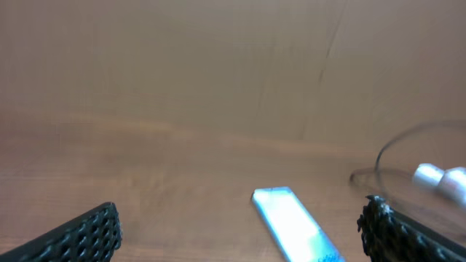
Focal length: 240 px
tip-to-phone near 306,246 offset (cm):
right: 10, then down: 21, then forward: 15
